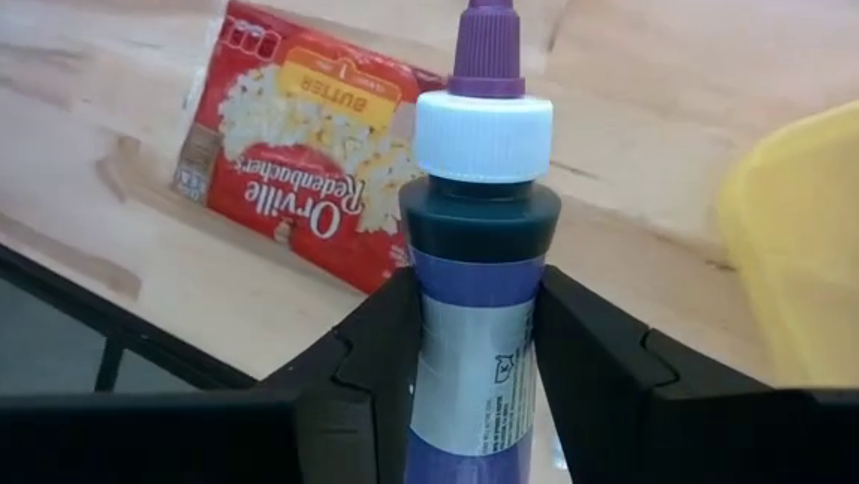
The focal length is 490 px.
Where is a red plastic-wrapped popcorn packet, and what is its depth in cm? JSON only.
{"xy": [310, 123], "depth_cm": 22.3}
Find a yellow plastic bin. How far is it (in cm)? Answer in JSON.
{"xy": [847, 230], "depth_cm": 17.7}
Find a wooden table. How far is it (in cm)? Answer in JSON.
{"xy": [83, 35], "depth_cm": 29.1}
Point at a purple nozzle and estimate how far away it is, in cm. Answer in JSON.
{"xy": [488, 50], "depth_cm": 8.8}
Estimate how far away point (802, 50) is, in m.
0.18
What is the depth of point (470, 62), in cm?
8.9
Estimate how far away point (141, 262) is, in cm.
28.1
